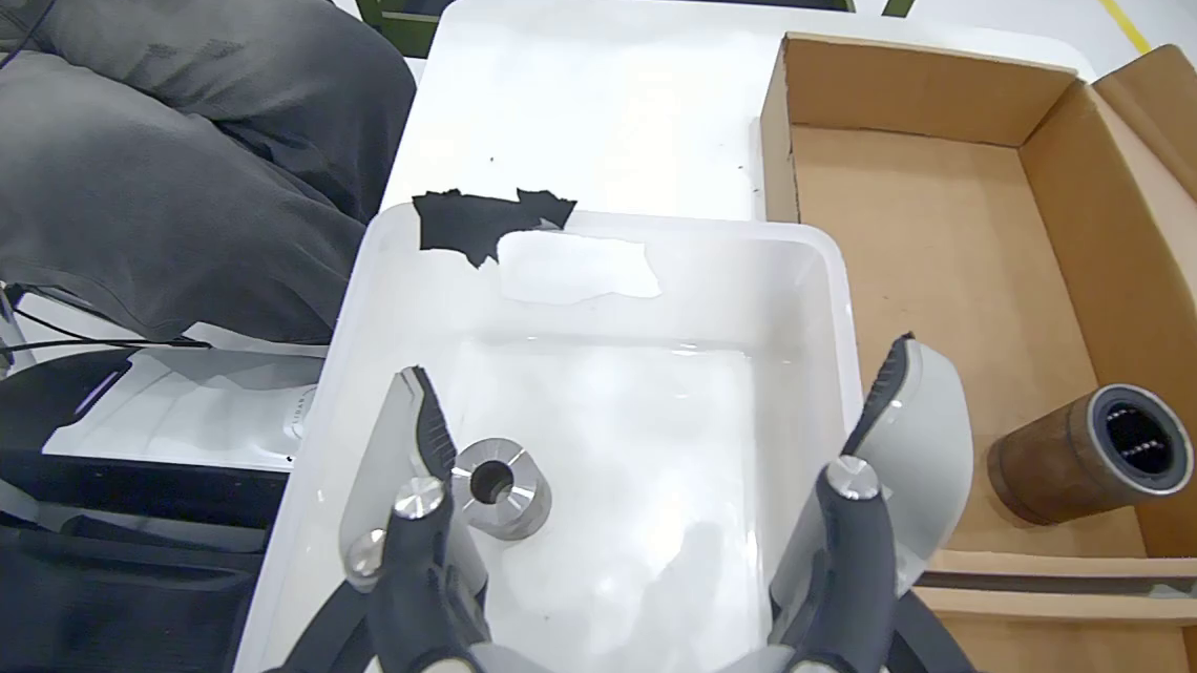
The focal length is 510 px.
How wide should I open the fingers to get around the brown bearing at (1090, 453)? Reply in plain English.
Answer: The estimated width of the brown bearing at (1090, 453) is 2.0 inches.
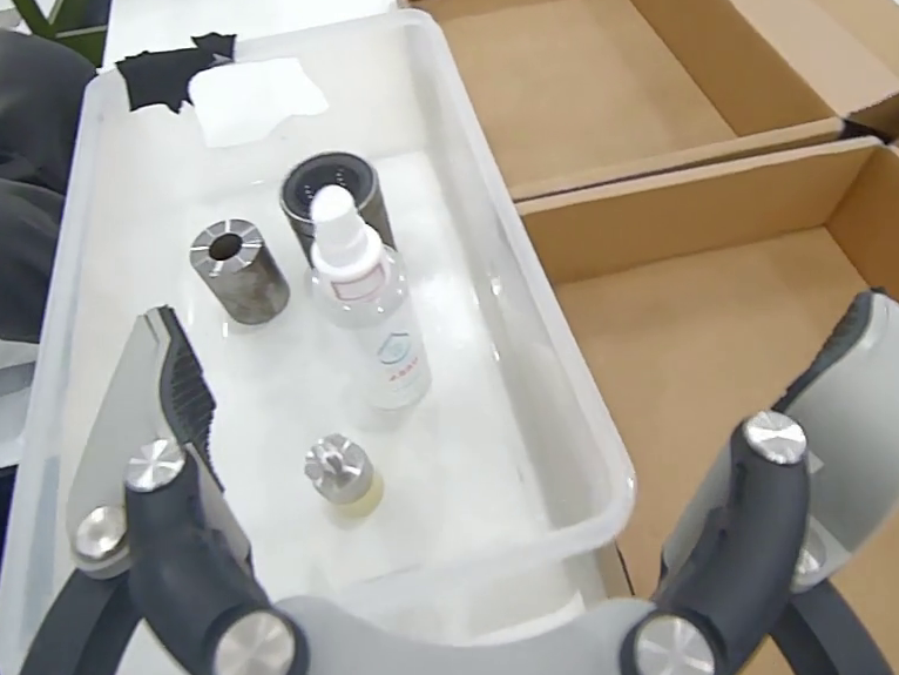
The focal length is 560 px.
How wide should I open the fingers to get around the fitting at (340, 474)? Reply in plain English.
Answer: The estimated width of the fitting at (340, 474) is 1.0 inches.
